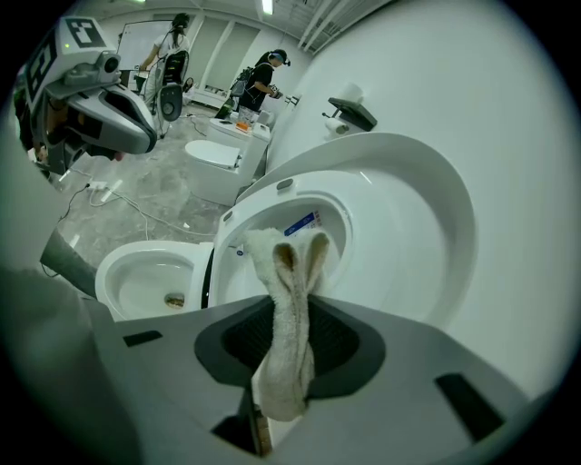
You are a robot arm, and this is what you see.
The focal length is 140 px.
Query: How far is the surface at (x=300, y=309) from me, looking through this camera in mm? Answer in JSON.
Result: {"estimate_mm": 89}
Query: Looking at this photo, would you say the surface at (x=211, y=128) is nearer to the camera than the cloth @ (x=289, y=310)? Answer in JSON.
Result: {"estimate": false}
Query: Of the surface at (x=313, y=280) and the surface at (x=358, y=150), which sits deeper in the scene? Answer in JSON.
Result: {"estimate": "surface at (x=358, y=150)"}
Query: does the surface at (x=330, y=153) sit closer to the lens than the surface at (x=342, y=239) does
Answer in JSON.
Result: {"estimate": false}
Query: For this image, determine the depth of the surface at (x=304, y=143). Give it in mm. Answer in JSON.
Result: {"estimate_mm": 833}
